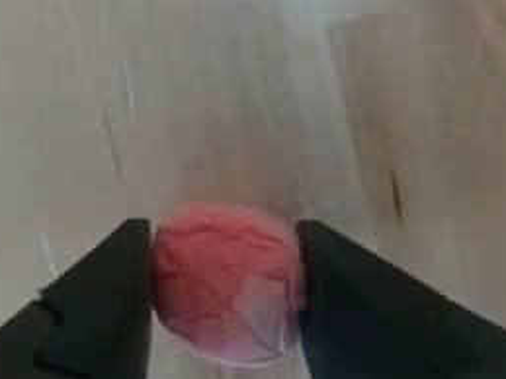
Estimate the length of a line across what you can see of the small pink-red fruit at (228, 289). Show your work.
Actual span ≈ 2.5 cm
Edge pixels: (228, 204), (228, 366)
Span in the image = 366 - 204 = 162 px
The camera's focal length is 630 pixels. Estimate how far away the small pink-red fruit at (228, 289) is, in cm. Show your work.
Distance from the camera = focal length × actual span / span in the image = 630 × 2.5 / 162 = 9.7 cm
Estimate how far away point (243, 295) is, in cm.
9.3
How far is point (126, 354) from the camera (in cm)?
7.7
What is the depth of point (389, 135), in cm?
10.8
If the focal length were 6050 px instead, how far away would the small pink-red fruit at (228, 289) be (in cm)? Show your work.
Distance from the camera = focal length × actual span / span in the image = 6050 × 2.5 / 162 = 93.4 cm
